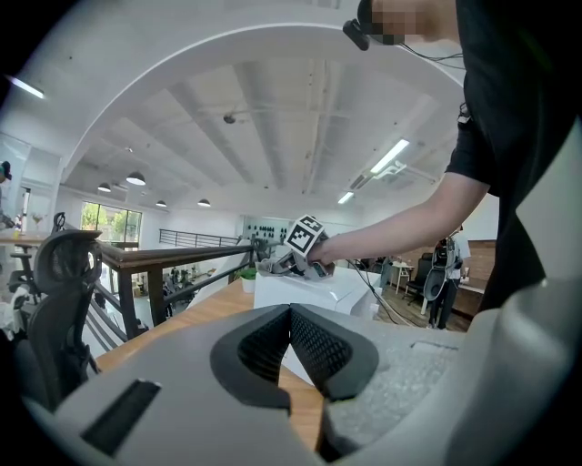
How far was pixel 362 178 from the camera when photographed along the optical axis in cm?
312.1

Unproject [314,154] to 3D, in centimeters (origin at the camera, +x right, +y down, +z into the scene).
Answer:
(60.3, -212.4, 329.3)

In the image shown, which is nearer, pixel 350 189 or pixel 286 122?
pixel 286 122

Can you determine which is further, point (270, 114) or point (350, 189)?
point (350, 189)

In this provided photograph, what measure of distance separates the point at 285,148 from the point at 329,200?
10.720 ft

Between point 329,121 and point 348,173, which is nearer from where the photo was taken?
point 329,121

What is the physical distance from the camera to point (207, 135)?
2.844 metres

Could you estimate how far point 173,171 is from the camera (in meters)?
4.491

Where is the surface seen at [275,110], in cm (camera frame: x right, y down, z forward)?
(-29.9, -230.8, 203.2)

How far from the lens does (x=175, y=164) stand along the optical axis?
402.1 centimetres

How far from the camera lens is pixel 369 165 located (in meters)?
3.290

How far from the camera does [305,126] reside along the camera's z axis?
8.363ft

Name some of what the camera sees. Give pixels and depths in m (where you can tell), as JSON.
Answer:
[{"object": "microwave", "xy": [318, 290]}, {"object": "cloth", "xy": [266, 267], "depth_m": 0.412}]

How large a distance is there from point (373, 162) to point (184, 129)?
5165mm

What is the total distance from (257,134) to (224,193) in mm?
4377

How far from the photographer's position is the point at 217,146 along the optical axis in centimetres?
339.3

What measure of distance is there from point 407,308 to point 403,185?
362.9cm

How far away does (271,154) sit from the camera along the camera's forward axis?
378.6 cm
